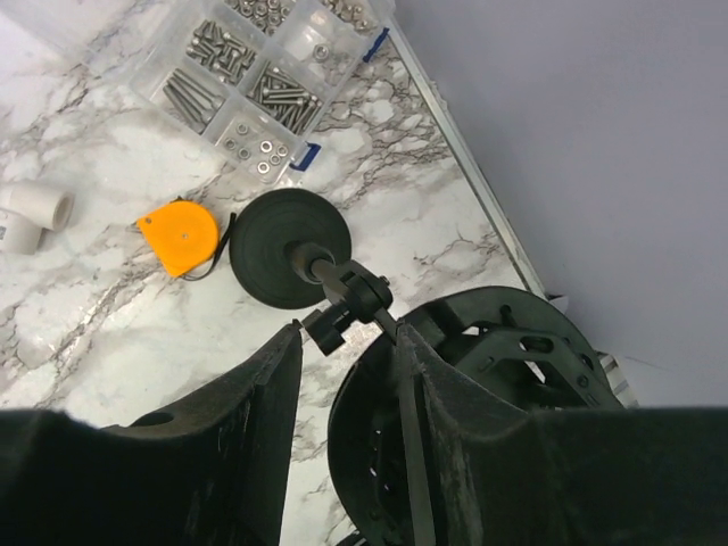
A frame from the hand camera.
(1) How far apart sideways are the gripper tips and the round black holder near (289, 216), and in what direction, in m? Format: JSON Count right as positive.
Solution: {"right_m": -0.061}
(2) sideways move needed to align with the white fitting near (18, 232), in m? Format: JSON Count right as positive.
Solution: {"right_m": -0.256}
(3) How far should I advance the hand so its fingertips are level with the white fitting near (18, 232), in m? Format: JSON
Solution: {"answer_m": 0.160}
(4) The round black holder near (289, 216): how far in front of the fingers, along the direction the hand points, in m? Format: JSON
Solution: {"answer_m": 0.215}
